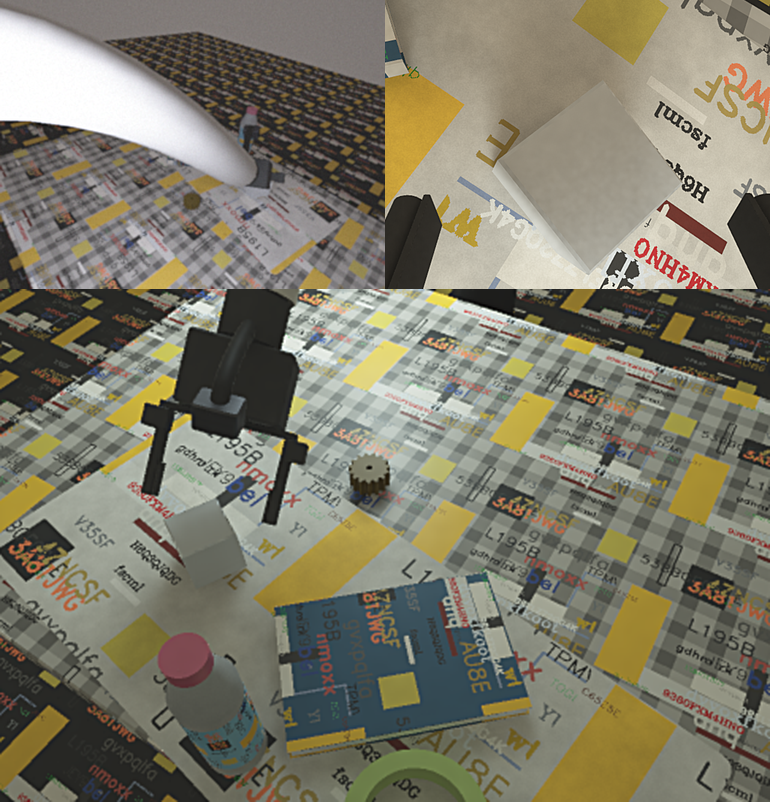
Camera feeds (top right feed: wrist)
The image puts the block at a depth of 115 mm.
To line the gripper up with the block, it needs to move 2 mm to the right.
